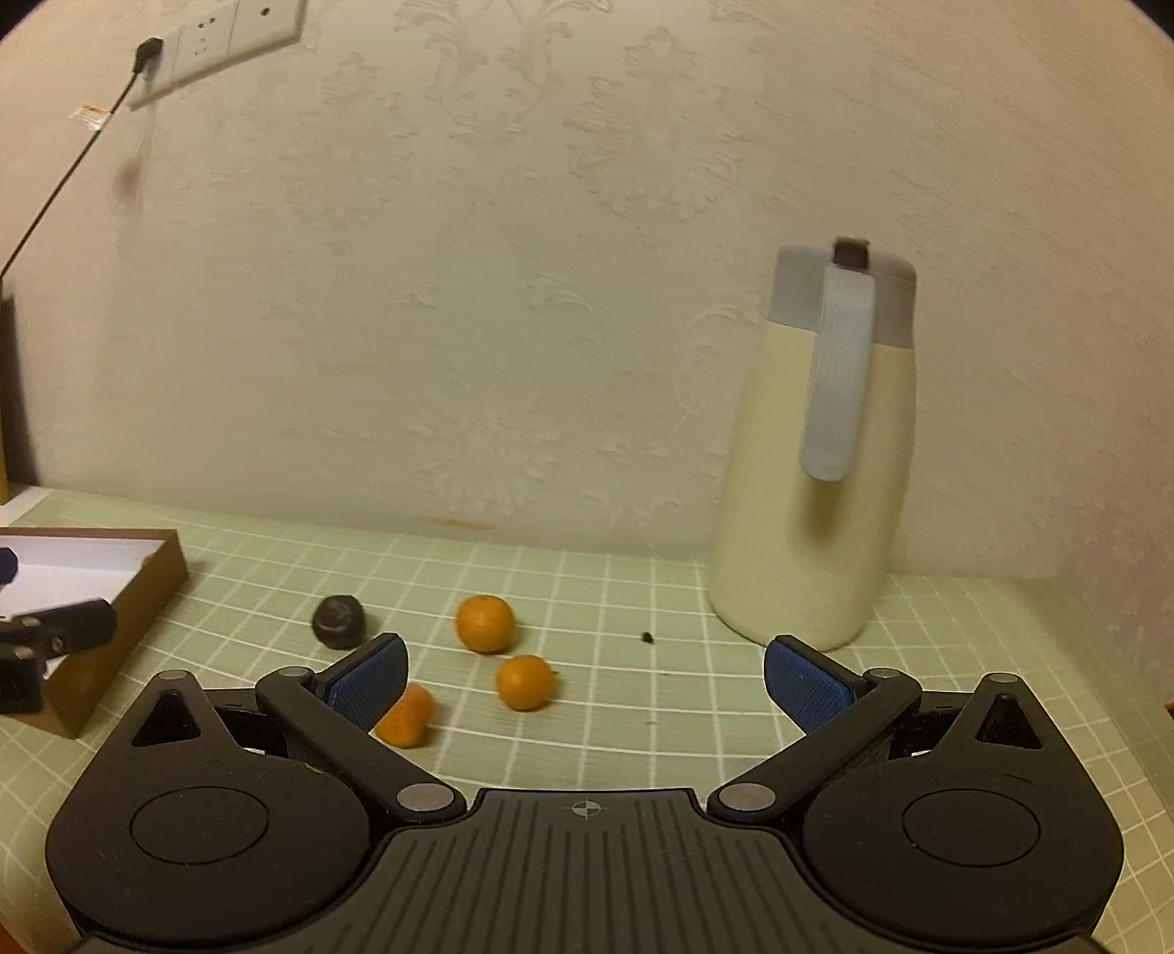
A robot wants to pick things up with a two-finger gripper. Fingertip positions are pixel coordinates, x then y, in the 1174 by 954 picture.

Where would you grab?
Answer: [[481, 695], [572, 691]]

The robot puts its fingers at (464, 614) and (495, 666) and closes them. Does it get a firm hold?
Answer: Yes

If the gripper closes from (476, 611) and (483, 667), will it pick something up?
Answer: Yes

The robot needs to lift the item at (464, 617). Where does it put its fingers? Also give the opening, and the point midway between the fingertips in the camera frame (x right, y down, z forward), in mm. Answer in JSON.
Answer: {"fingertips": [[439, 637], [533, 633]], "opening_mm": 65, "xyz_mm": [-67, 87, 362]}

